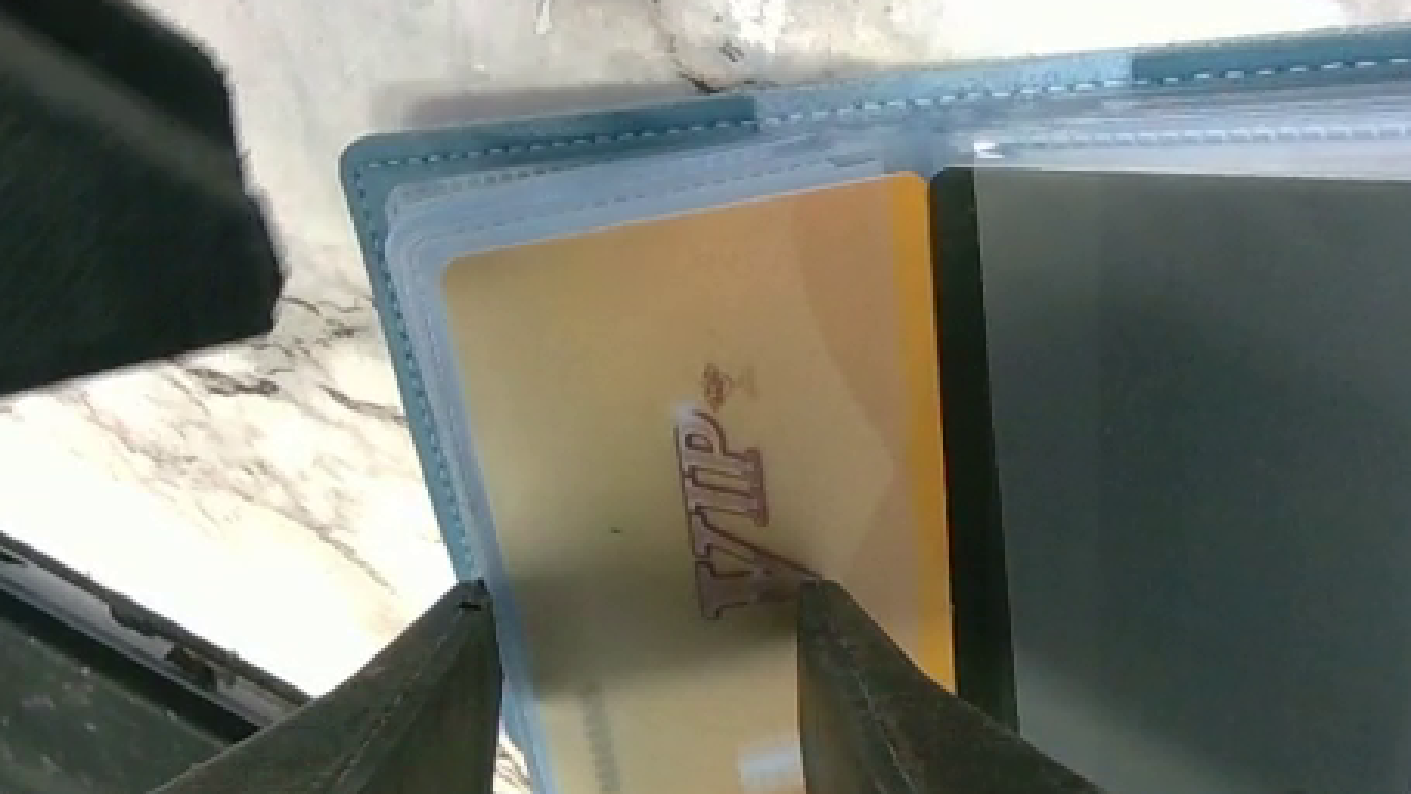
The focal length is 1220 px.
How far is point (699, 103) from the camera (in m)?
0.152
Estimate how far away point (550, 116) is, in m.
0.162
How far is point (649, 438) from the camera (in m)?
0.137
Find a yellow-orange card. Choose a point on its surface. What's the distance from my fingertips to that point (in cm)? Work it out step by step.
Where the fingertips would meet: pixel (656, 612), depth ≈ 14.9 cm
Yellow-orange card: pixel (705, 414), depth ≈ 13.8 cm
Ahead = object depth − fingertip depth = 13.8 − 14.9 = -1.1 cm
Right of the fingertips ≈ 0.6 cm
Down from the fingertips ≈ -2.4 cm
Straight-line distance = √(ahead² + right² + down²) = √((-1.1)² + 0.6² + (-2.4)²) = 2.7 cm
